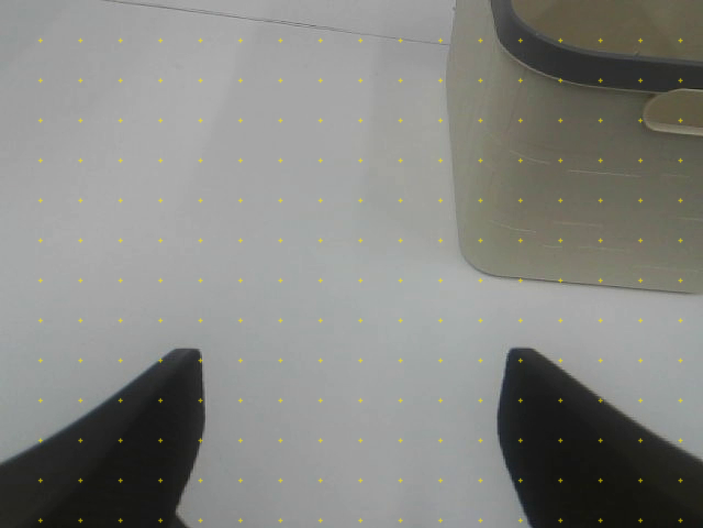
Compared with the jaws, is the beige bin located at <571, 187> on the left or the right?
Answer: Right for the beige bin located at <571, 187>.
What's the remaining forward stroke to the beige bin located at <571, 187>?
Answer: 9.8 inches along the approach axis.
